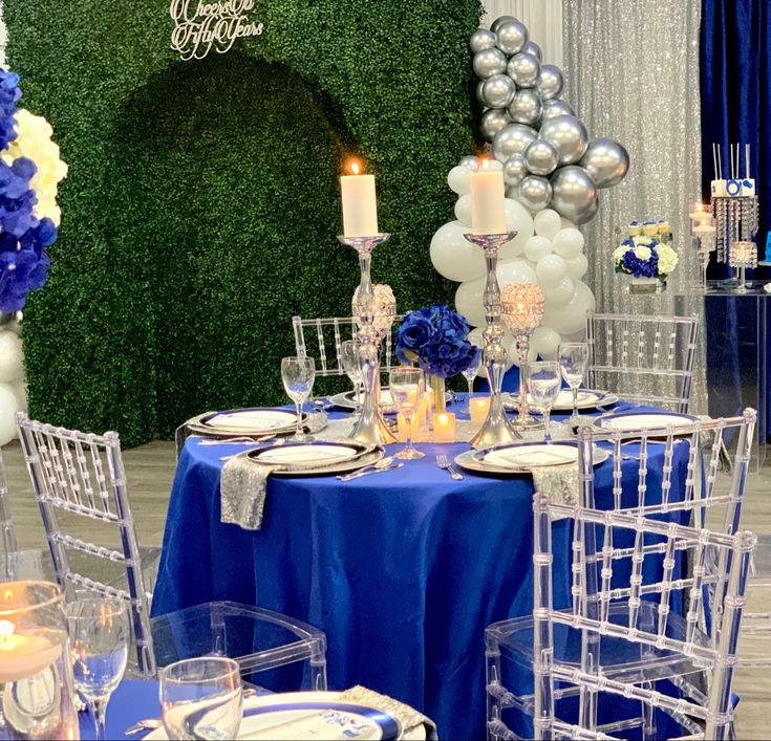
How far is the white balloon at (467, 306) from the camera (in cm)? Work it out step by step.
Edge pixels: (475, 280), (476, 327)
Physical size ≈ 24.3 cm
Size in pixels = √((476 - 475)² + (327 - 280)²) = 47 px
Focal length ≈ 1200 px
Distance from the camera = focal length × physical size / size in pixels = 1200 × 24.3 / 47 = 620.4 cm
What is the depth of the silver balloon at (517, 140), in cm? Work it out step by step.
Edge pixels: (525, 125), (497, 159)
Physical size ≈ 23.0 cm
Size in pixels = √((525 - 497)² + (159 - 125)²) = 44 px
Distance from the camera = focal length × physical size / size in pixels = 1200 × 23.0 / 44 = 627.3 cm
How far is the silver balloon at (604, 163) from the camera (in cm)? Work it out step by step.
Edge pixels: (604, 138), (604, 189)
Physical size ≈ 26.1 cm
Size in pixels = 189 - 138 = 51 px
Distance from the camera = focal length × physical size / size in pixels = 1200 × 26.1 / 51 = 614.1 cm
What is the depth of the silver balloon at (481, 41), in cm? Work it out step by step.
Edge pixels: (469, 42), (496, 41)
Physical size ≈ 14.3 cm
Size in pixels = √((496 - 469)² + (42 - 41)²) = 27 px
Distance from the camera = focal length × physical size / size in pixels = 1200 × 14.3 / 27 = 635.6 cm
